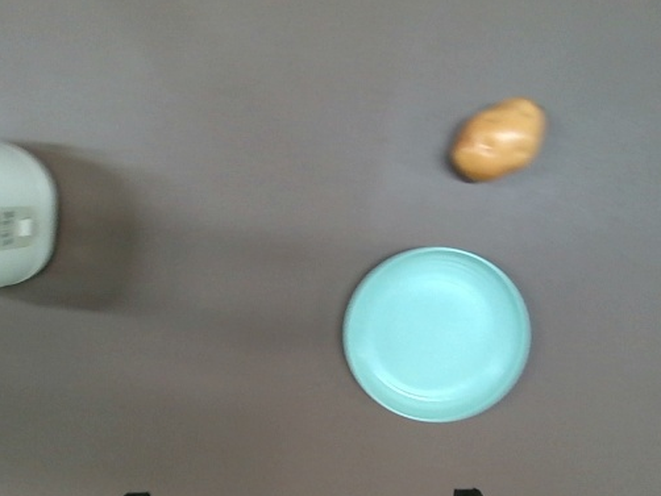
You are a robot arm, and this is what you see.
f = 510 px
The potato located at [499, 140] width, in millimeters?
About 67 mm.
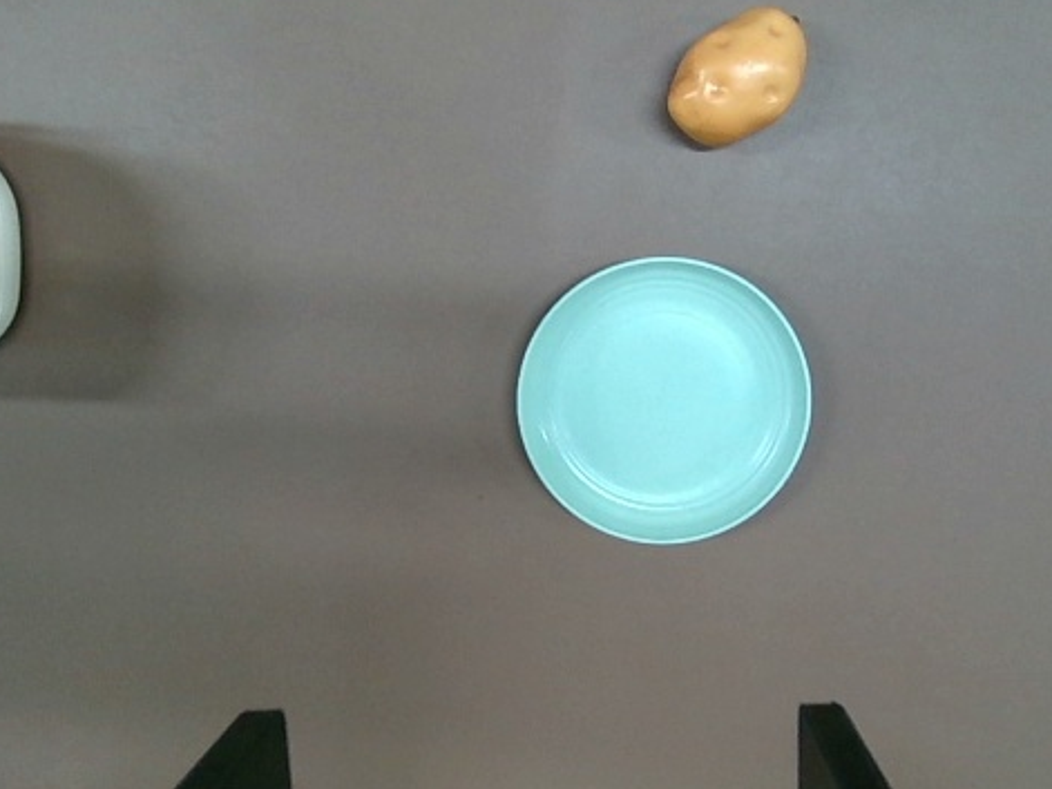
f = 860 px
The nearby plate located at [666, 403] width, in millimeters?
About 199 mm.
